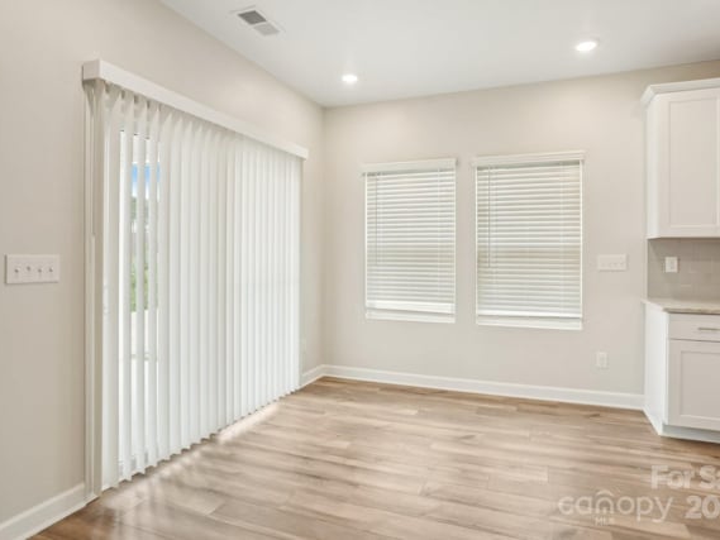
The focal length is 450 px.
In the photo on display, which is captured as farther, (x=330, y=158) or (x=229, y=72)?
(x=330, y=158)

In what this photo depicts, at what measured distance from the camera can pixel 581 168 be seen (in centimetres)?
370

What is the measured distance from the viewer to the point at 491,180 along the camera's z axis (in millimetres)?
3988

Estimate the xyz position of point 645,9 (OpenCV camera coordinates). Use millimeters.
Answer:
(1750, -1595, 2690)

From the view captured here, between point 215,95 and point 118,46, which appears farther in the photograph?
point 215,95

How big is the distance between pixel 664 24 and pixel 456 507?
3218mm

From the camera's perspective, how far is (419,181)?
4255mm

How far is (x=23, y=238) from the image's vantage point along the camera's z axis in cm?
206

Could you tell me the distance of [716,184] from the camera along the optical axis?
3.04m

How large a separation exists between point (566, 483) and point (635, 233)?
84.8 inches

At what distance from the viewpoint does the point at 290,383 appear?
4.08 metres

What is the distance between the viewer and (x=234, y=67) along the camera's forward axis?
3.37 m

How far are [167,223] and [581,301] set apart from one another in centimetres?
322

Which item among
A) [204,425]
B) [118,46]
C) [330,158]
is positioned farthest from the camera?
[330,158]

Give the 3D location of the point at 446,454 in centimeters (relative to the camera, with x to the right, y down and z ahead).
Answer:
(54, 116, 282)

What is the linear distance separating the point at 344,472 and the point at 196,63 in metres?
2.75

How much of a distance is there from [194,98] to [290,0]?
87cm

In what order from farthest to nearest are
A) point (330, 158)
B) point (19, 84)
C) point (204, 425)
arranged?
point (330, 158), point (204, 425), point (19, 84)

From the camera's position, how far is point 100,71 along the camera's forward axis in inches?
89.1

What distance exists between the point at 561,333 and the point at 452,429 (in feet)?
4.42

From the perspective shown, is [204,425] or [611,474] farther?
[204,425]

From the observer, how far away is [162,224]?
271 centimetres

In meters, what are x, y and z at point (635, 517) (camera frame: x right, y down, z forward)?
(1.32, 1.18, 2.10)
